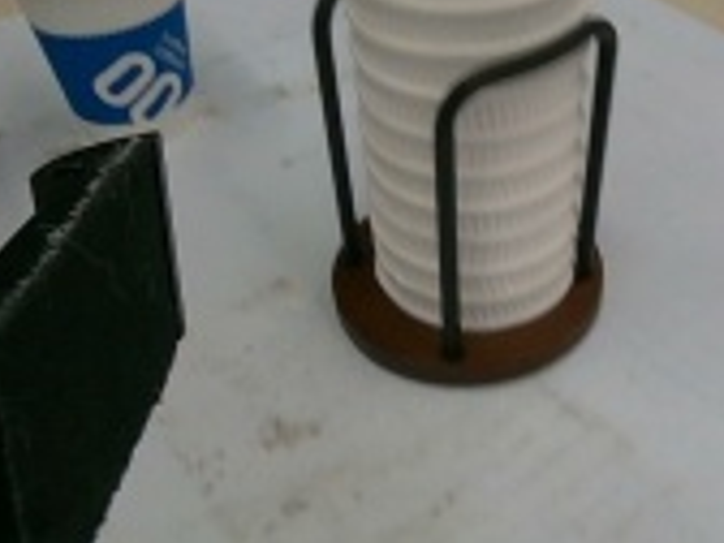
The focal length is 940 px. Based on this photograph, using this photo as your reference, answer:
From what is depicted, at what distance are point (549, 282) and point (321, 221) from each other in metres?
0.119

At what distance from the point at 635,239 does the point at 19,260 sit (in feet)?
1.113

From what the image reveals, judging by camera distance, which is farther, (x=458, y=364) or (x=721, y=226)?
(x=721, y=226)

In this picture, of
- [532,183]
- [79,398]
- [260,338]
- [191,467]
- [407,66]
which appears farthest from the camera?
[260,338]

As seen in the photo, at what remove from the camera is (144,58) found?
0.436m

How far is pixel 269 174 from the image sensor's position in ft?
1.459

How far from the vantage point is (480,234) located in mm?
310

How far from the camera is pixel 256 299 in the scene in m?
0.384

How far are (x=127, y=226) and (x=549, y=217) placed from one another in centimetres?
23.7

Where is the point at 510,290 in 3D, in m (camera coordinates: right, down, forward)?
(0.053, 0.007, 0.331)

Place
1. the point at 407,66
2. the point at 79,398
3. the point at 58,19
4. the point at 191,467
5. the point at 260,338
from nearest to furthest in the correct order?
the point at 79,398 < the point at 407,66 < the point at 191,467 < the point at 260,338 < the point at 58,19

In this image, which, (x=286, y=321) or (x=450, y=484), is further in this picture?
(x=286, y=321)

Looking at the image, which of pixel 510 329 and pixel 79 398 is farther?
pixel 510 329

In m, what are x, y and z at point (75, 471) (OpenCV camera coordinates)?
(-0.025, 0.018, 0.086)

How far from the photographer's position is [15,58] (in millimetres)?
549

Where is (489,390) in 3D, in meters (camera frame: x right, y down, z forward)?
(0.046, 0.043, 0.338)

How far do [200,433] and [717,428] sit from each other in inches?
7.07

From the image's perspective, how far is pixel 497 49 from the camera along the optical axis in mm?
265

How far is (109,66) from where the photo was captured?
433mm

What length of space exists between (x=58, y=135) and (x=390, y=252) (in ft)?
0.748

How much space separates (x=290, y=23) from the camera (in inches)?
21.72

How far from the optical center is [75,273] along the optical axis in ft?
0.282

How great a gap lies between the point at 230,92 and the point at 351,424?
23.4cm
